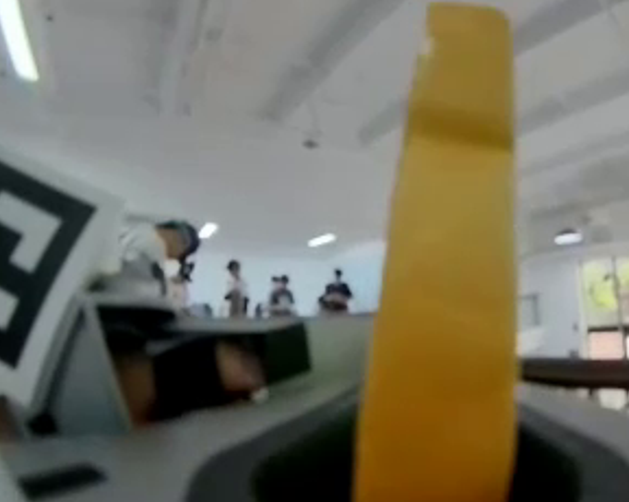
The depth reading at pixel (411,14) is 2.39 m.
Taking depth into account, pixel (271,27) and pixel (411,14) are 1.28 m apart.
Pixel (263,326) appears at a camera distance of 0.12 m.
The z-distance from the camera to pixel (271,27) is 2.72 m.
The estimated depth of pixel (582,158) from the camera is 3.74 m.
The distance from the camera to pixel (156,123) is 4.06 m.
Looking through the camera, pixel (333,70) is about 3.02 m away.
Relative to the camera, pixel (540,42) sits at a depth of 2.27 m.
